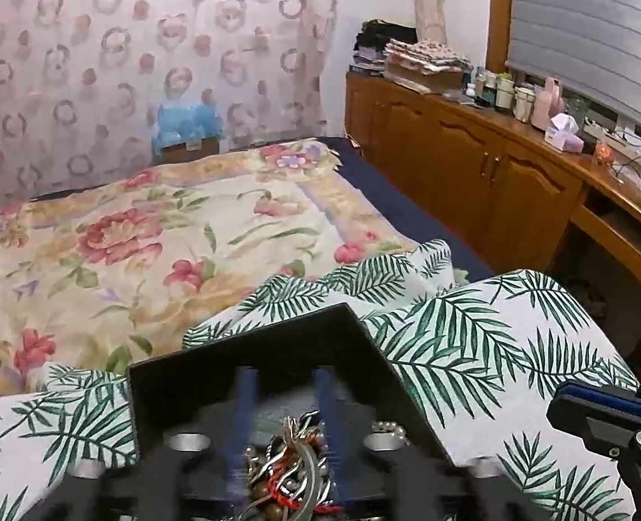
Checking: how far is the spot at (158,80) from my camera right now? About 1.498 m
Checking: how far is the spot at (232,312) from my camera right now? About 0.566 m
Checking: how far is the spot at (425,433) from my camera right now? About 0.139 m
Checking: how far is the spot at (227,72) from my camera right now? About 1.634 m
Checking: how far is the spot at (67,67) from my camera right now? About 1.179 m
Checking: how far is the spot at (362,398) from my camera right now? About 0.189 m
